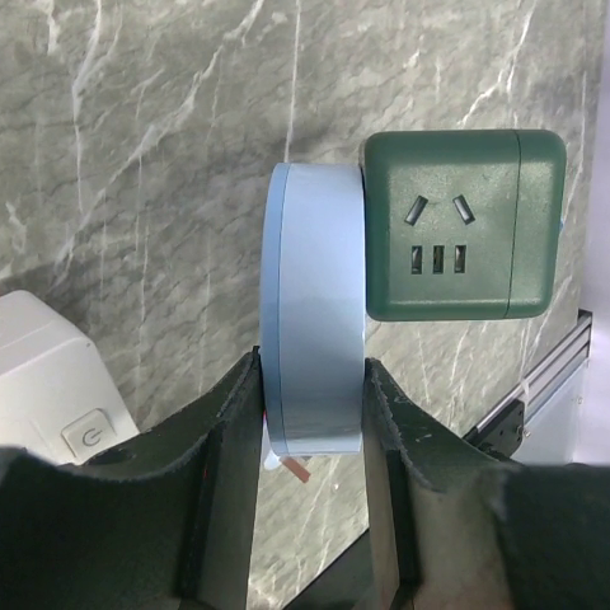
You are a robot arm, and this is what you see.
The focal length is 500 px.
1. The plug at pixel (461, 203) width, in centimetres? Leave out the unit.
5.5
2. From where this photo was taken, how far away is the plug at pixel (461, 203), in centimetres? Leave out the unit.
13.8
